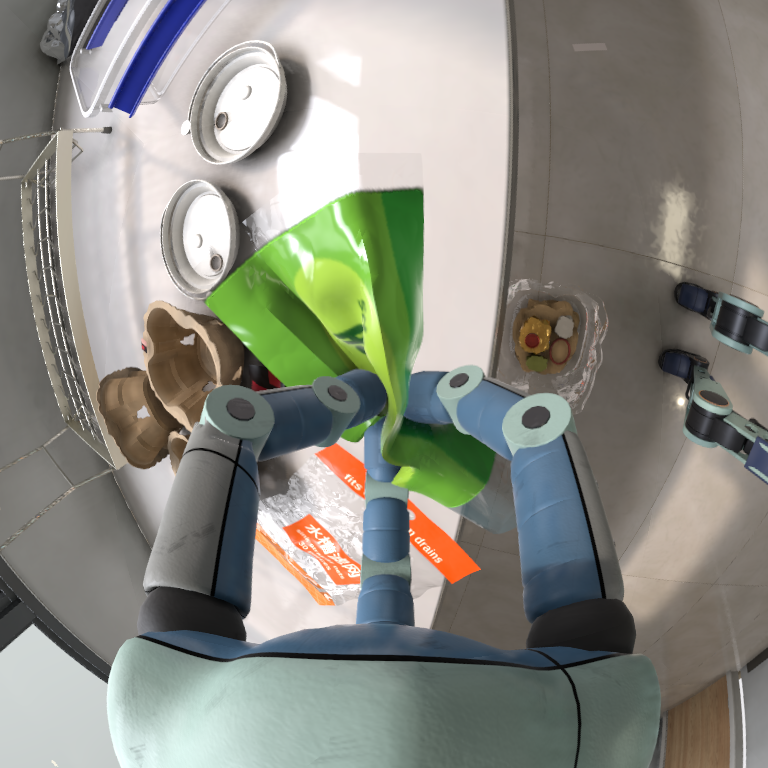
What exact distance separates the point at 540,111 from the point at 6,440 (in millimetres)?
1425

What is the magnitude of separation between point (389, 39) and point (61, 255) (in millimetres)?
363

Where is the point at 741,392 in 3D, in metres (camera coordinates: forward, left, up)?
(0.706, -1.118, -0.027)

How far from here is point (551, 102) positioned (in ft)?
2.189

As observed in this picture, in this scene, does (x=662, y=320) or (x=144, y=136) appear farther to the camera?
(x=662, y=320)

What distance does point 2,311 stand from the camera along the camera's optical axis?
1.125 feet

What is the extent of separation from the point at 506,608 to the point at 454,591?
0.286 m

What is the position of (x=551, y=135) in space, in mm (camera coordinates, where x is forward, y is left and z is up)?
(712, -448, 664)

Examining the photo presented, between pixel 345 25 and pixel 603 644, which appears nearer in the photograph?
pixel 603 644

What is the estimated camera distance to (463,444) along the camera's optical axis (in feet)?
0.416

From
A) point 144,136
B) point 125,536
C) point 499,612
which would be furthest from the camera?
point 499,612

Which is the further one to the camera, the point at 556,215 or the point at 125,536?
the point at 556,215

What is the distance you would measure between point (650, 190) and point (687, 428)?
626mm

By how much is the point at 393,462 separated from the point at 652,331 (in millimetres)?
1035

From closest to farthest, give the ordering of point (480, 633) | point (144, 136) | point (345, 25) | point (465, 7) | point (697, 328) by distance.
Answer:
point (465, 7) < point (345, 25) < point (144, 136) < point (697, 328) < point (480, 633)

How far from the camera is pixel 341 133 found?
178 mm

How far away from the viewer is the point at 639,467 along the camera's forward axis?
949 mm

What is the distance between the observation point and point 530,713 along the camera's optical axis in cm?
2.0

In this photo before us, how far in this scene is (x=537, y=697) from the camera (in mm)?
22

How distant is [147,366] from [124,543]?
707 millimetres

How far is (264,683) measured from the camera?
0.069 ft

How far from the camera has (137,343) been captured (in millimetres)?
356

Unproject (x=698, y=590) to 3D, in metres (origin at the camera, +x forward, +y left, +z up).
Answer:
(0.971, -1.448, -0.951)
